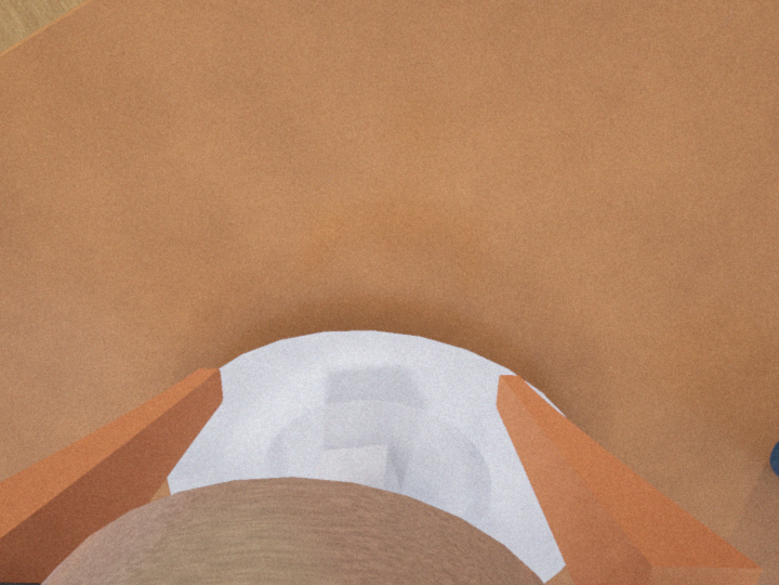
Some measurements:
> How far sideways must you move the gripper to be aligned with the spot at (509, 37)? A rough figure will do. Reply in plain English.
The left-right offset of the spot at (509, 37) with respect to the end effector is 5 cm to the right.
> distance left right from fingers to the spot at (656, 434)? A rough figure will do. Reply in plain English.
The side-to-side move that centers the gripper on the spot at (656, 434) is 16 cm to the right.
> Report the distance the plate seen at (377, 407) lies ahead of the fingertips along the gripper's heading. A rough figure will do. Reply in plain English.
Counting only the direction the gripper points, the plate seen at (377, 407) is ahead of the jaw tips by 6 cm.
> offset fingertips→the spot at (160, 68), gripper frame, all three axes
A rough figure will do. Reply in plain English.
My fingers reach the spot at (160, 68) once I move 8 cm to the left, 12 cm up and 4 cm forward.
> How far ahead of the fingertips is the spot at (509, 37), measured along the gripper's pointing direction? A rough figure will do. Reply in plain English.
Ignoring sideways offset, the spot at (509, 37) is ahead of the fingertips along the approach axis by 3 cm.
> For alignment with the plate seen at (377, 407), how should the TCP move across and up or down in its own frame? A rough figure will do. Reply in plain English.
To center the plate seen at (377, 407) on the tool axis, the gripper moves 0 cm to the right and 5 cm down.
